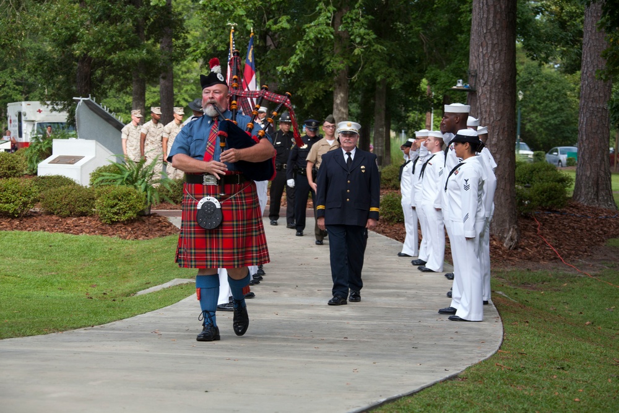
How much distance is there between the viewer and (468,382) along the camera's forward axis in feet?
17.9

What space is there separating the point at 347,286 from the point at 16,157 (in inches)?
587

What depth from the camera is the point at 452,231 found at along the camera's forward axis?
317 inches

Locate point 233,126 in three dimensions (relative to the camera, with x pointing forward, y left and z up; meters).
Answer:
(6.42, 0.62, 0.65)

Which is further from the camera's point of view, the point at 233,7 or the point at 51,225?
the point at 233,7

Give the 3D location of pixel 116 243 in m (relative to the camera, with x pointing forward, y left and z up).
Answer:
(13.62, 3.31, -0.64)

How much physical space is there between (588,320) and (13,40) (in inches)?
920

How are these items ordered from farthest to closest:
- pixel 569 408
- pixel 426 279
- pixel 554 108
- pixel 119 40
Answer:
pixel 554 108 > pixel 119 40 > pixel 426 279 > pixel 569 408

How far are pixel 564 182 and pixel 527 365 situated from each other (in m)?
16.2

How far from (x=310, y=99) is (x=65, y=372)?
74.0 ft

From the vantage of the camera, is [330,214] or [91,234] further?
[91,234]

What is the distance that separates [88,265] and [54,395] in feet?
26.2

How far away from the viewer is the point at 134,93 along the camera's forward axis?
95.9ft

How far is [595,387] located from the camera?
5637 mm

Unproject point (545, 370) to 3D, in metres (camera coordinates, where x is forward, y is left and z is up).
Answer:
(5.96, -1.77, -1.23)

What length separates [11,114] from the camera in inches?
1850

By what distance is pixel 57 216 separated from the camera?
1536 centimetres

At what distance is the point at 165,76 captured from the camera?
29.5 meters

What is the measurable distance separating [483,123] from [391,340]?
26.0 ft

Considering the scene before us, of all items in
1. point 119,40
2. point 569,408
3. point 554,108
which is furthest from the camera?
point 554,108

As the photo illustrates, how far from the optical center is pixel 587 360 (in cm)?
660

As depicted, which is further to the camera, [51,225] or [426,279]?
[51,225]

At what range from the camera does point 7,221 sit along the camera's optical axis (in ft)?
48.9
